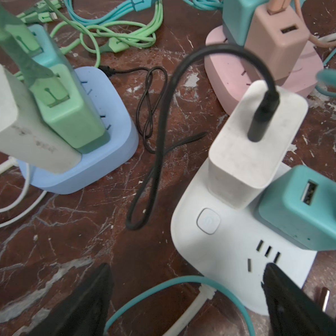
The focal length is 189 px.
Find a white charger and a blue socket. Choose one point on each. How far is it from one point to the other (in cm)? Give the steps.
White charger: at (255, 146), depth ≈ 9.1 cm
Blue socket: at (109, 146), depth ≈ 15.8 cm
Difference across the image ≈ 9.8 cm
Depth difference = 15.8 - 9.1 = 6.7 cm
Straight-line distance = sqrt(difference across the image^2 + depth difference^2) = sqrt(9.8^2 + 6.7^2) = 11.9 cm
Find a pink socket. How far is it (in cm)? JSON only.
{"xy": [220, 75], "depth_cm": 17.8}
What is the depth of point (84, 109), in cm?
12.0
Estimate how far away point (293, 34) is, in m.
0.128
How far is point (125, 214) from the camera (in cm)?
17.1
